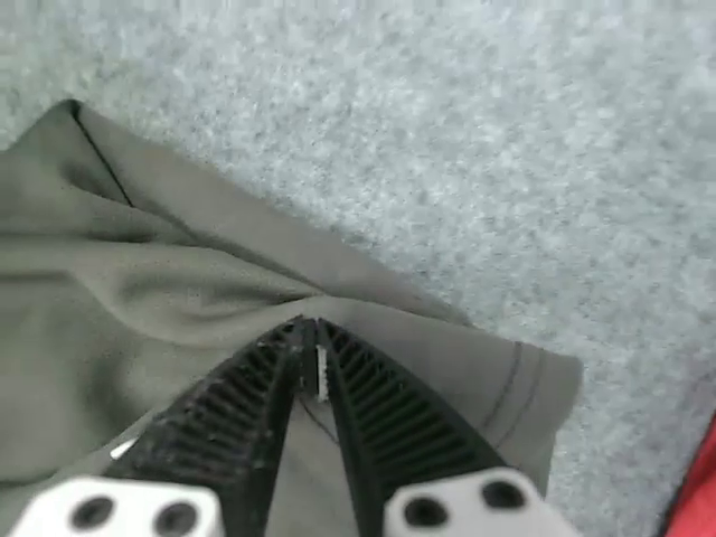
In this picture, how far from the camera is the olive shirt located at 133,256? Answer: ~146 millimeters
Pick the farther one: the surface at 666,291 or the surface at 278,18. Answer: the surface at 666,291
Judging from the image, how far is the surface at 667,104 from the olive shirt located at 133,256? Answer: ~174 millimeters
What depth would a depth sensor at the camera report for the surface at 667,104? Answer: ~167 millimeters
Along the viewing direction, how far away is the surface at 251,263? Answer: ~154 millimeters
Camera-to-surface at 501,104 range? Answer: ~162 millimeters
